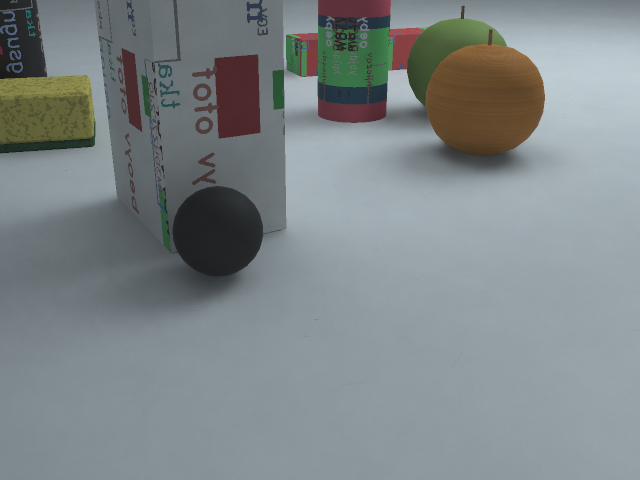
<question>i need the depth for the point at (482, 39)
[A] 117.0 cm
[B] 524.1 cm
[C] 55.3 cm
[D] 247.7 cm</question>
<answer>C</answer>
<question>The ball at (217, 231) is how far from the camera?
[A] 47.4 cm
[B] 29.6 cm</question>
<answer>B</answer>
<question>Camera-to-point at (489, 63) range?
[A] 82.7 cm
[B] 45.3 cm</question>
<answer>B</answer>
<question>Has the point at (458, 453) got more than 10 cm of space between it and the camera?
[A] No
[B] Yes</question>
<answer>B</answer>
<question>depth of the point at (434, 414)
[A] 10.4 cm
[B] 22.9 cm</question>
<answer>B</answer>
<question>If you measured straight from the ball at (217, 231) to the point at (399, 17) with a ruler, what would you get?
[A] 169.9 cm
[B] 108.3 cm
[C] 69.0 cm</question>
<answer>B</answer>
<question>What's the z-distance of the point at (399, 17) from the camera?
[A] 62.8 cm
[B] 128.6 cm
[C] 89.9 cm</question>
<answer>B</answer>
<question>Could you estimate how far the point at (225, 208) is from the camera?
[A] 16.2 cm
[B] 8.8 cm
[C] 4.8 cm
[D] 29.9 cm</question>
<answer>D</answer>
